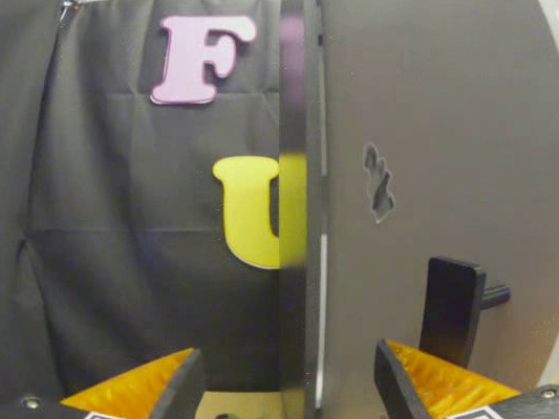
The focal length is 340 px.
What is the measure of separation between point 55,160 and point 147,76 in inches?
15.82

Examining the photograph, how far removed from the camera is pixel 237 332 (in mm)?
902

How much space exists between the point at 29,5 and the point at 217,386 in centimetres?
149.0

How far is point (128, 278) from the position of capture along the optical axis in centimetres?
86.4

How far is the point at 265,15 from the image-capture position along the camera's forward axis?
91.2 centimetres

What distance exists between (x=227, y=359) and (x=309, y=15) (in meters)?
0.983

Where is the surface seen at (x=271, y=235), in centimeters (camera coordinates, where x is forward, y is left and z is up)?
(89.2, 2.2, -7.9)

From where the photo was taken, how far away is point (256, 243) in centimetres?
89.1

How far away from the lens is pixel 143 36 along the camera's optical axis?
868 mm

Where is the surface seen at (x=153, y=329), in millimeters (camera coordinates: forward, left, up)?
(877, 364, -406)

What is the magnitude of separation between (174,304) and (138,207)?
0.323 meters

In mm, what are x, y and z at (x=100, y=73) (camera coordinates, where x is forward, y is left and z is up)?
(851, 560, 465)

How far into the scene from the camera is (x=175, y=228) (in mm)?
880

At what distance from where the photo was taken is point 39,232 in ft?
2.665

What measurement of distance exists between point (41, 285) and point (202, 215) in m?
0.577

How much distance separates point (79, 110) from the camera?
84.1 centimetres

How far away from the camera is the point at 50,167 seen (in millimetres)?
824

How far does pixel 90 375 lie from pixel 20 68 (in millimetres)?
1097
